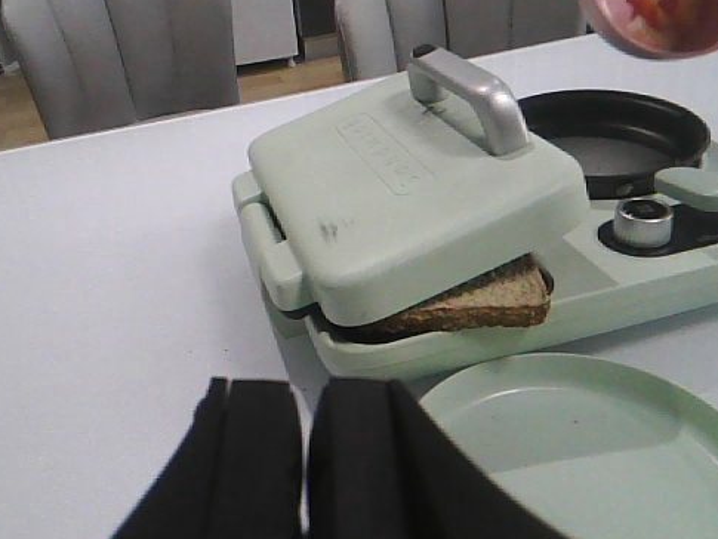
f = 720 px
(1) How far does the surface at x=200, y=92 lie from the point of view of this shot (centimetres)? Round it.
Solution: 170 centimetres.
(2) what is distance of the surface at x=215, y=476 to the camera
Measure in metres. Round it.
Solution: 0.09 metres.
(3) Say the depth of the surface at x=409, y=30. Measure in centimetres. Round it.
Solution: 139 centimetres.
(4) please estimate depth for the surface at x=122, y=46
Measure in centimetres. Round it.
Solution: 163 centimetres.
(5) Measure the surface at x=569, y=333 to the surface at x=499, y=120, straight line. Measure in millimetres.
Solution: 134 millimetres.
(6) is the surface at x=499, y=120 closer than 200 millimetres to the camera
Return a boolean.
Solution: False
